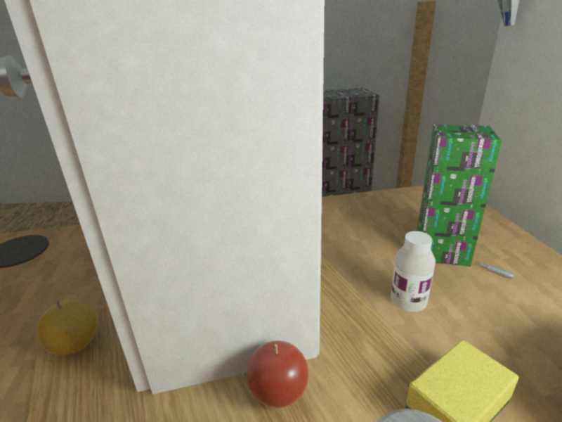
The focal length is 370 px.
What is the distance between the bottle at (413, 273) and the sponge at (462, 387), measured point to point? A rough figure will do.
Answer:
0.14 m
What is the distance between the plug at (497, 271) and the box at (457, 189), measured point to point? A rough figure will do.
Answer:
0.14 m
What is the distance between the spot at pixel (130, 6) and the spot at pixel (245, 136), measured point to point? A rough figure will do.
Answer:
0.11 m
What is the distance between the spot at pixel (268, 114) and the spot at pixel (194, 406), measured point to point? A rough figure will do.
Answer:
0.29 m
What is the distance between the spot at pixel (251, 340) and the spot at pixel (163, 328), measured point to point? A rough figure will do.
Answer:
0.09 m
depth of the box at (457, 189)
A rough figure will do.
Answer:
0.50 m
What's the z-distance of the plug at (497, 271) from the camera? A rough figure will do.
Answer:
0.52 m
